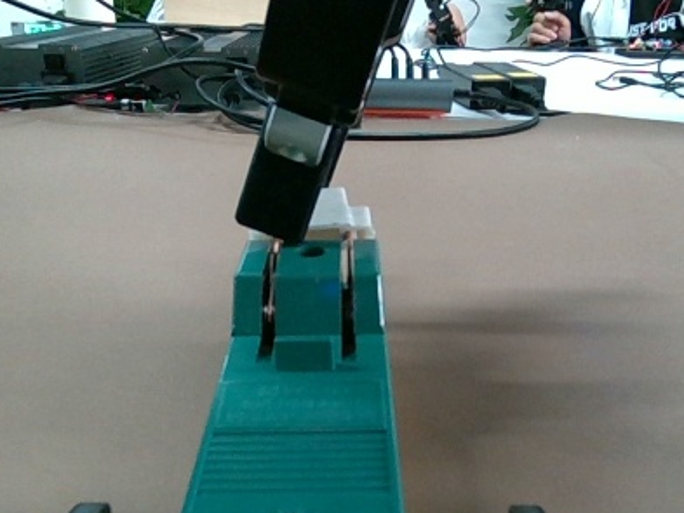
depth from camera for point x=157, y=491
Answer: 17.7 centimetres.
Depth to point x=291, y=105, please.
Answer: 17.7 centimetres.
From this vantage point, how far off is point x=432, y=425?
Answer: 20.2 centimetres.
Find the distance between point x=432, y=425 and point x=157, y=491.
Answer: 8.1 centimetres.
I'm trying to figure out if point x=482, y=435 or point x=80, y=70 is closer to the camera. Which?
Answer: Point x=482, y=435.
